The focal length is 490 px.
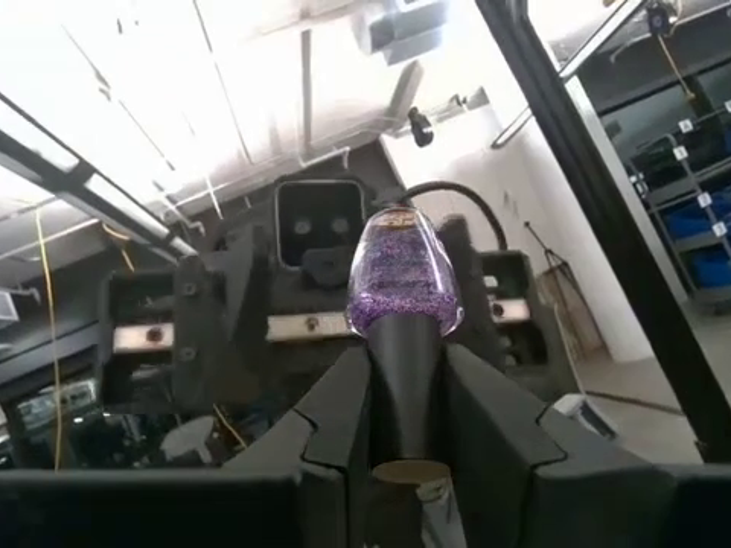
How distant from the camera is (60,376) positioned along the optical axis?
4412 millimetres

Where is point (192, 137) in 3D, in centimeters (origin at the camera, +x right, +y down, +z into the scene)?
(-125.8, -99.3, 357.8)

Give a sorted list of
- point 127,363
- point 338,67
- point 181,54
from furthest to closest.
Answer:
1. point 338,67
2. point 181,54
3. point 127,363

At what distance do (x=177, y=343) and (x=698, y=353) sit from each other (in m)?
0.569

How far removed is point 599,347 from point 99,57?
443.5 cm

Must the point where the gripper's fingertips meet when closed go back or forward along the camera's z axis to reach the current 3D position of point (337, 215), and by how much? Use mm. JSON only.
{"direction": "forward", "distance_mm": 139}

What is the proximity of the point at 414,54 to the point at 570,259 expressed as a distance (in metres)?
2.445

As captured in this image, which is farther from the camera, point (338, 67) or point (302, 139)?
point (302, 139)

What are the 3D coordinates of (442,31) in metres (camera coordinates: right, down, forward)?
(0.473, -1.497, 3.038)

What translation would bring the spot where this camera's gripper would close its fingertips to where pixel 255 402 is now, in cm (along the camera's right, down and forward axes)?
(-4.9, 2.5, 6.4)

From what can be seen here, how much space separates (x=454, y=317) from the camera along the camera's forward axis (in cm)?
11.1

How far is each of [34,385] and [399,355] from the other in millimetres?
5290

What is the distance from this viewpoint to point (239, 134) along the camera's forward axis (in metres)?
3.863

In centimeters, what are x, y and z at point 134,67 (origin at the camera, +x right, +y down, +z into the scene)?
(-124.8, -111.7, 264.9)

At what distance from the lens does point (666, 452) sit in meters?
2.667

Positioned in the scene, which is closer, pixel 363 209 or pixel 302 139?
pixel 363 209

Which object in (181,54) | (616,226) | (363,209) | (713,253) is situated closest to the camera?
(363,209)

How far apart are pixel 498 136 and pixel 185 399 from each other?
16.480 feet

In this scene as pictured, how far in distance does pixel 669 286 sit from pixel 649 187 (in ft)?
15.813

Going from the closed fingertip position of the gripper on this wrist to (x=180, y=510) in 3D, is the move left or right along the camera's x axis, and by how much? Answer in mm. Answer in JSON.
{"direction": "left", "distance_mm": 23}

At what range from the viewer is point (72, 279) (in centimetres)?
459.9

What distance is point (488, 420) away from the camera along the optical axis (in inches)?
2.73

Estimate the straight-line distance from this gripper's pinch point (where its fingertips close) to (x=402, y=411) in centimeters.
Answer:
2.1

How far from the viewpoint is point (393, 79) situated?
4.203m

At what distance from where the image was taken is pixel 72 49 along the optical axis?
2.333 m

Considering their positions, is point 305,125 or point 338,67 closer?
point 338,67

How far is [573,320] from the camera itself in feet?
15.424
